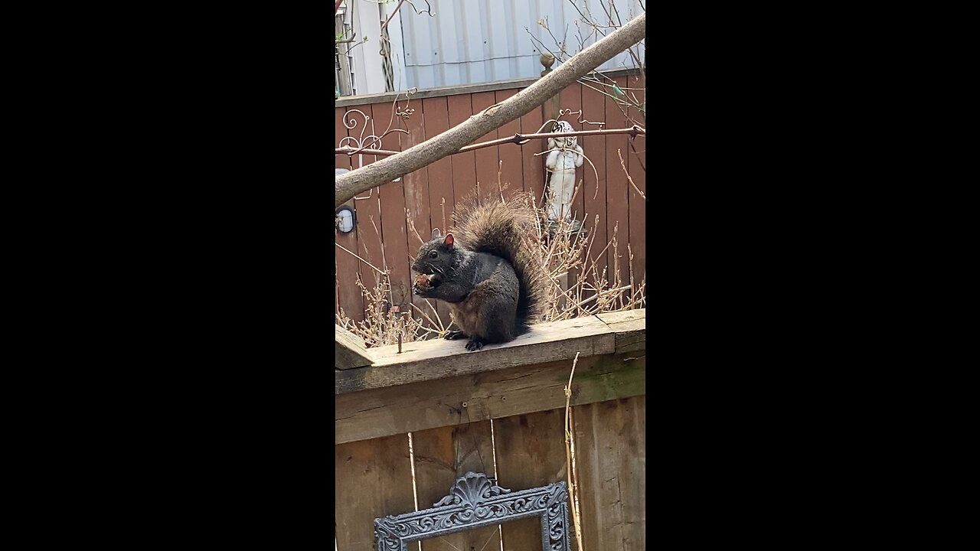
How wide is the bare tree branch at (487, 115), for grasping purposes? (Unit: centimeters) Just the number.
4
Distance of the wooden beam at (487, 396) relative to the fence top rail at (496, 356)? (Unit: centimeters) Just the number.
9
Looking at the picture, what's the actual width of the black squirrel? (Unit: centimeters) Just the number.
23
What depth would a depth sensor at the camera report for the fence top rail at (496, 356)? (Unit: centimeters) Just the number.
207
Please tell me the depth of the bare tree branch at (487, 115) as seen from the camera. (Unit: centimeters) Just the number.
208
